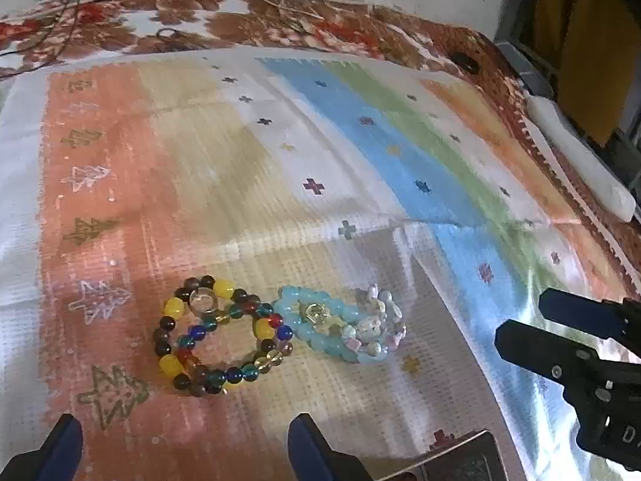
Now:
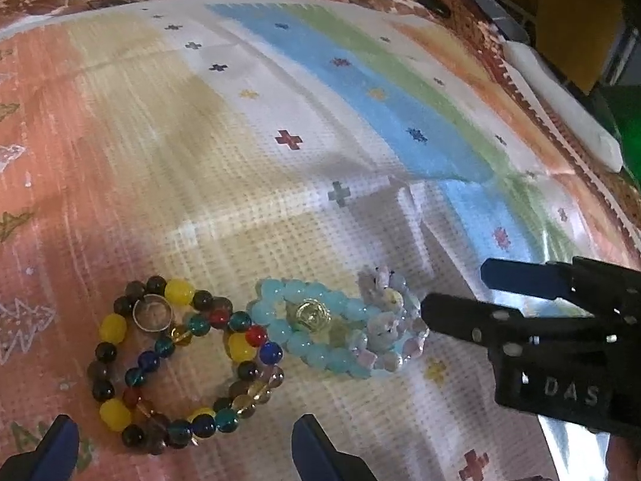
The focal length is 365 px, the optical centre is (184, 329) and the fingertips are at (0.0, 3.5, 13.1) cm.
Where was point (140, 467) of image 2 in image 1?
[185, 405]
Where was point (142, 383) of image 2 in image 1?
[192, 347]
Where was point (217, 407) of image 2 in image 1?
[244, 366]
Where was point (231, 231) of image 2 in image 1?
[264, 250]
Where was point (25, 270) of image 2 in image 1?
[109, 261]
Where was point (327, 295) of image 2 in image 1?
[330, 301]
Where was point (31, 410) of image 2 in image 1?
[107, 357]
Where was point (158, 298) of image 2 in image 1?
[208, 290]
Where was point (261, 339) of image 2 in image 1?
[278, 323]
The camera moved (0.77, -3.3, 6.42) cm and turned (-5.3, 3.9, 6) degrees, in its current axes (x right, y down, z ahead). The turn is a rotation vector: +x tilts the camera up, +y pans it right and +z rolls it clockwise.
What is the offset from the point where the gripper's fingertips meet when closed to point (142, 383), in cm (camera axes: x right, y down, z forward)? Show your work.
Same point in image 1: (192, 347)
Lens distortion: small
Without the rotation = (192, 347) rotated by (5.3, -3.9, -6) degrees = (167, 314)
Parallax in y = 314 - 383 = -69 px
Pixels from centre = 314 - 329 = -15 px
Depth = (focal length * move down - pixels from centre * move ahead) / parallax = (365 * (-3.3) - (-15) * 6.42) / (-69) = (-1204.5 - (-96.3)) / (-69) = -1108.2 / (-69) = 16.1 cm
Right of the camera = (x - centre x) * depth / focal length = (142 - 184) * 16.1 / 365 = -1.9 cm
Down from the camera = (y - centre y) * depth / focal length = (383 - 329) * 16.1 / 365 = 2.4 cm
From the fingertips = (right, down, depth) - fingertips = (-1.9, 2.4, 16.1) - (0.0, 3.5, 13.1) = (-1.9, -1.1, 3.0) cm
Between the fingers? no
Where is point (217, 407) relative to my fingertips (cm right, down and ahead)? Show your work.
Same point in image 1: (244, 366)
Lens distortion: small
Without the rotation = (244, 366) rotated by (5.3, -3.9, -6) degrees = (220, 327)
Parallax in y = 327 - 407 = -80 px
Pixels from centre = 327 - 329 = -2 px
Depth = (focal length * move down - pixels from centre * move ahead) / parallax = (365 * (-3.3) - (-2) * 6.42) / (-80) = (-1204.5 - (-12.84)) / (-80) = -1191.66 / (-80) = 14.9 cm
Right of the camera = (x - centre x) * depth / focal length = (217 - 184) * 14.9 / 365 = 1.3 cm
Down from the camera = (y - centre y) * depth / focal length = (407 - 329) * 14.9 / 365 = 3.2 cm
From the fingertips = (right, down, depth) - fingertips = (1.3, 3.2, 14.9) - (0.0, 3.5, 13.1) = (1.3, -0.3, 1.8) cm
Between the fingers? no
